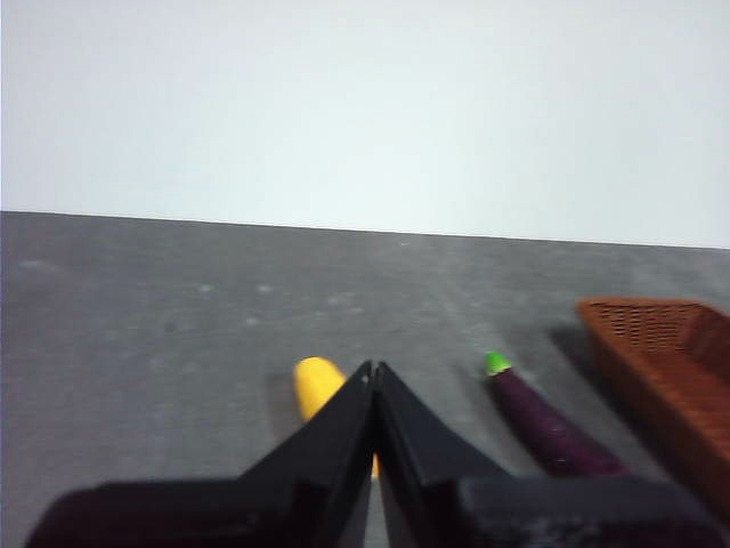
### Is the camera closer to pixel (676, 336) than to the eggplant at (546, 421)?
no

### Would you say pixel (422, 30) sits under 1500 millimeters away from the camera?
yes

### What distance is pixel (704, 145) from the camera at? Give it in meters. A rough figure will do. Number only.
0.87

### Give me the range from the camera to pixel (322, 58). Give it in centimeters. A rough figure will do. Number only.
66

